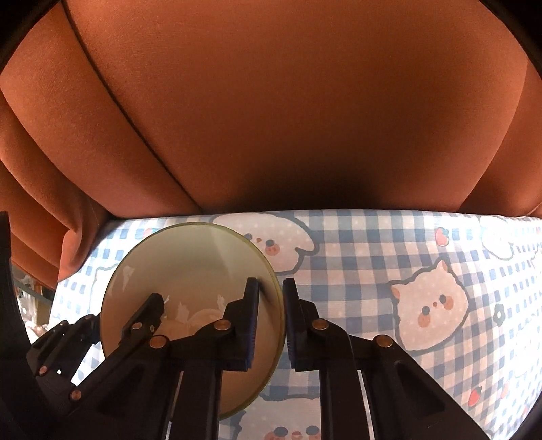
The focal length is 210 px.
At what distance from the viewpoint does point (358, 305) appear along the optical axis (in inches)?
6.19

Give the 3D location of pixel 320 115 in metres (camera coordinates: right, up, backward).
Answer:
(0.034, 0.079, -0.122)

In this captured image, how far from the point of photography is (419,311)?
0.470 feet

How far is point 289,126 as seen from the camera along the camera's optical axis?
0.435 feet

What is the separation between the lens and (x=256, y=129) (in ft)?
0.440

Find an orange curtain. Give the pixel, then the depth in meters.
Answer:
(288,102), 0.115 meters

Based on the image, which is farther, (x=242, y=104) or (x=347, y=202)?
(x=347, y=202)

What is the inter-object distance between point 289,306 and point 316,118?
119mm

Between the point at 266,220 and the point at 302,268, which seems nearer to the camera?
the point at 302,268

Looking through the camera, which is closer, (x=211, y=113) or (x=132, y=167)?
(x=211, y=113)

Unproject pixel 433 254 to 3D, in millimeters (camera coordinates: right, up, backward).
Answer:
(173, -24, -169)

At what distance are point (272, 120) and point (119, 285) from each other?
15.7 centimetres

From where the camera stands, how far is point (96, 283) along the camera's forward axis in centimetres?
19.2

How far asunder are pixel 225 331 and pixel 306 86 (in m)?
0.137

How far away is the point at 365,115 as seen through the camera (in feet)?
0.385

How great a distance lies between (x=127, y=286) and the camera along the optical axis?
12.1cm

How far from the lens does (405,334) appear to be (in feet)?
0.445

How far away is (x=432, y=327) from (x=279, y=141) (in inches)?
8.26

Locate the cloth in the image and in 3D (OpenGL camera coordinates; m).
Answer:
[423, 271], at (0.153, -0.039, -0.162)
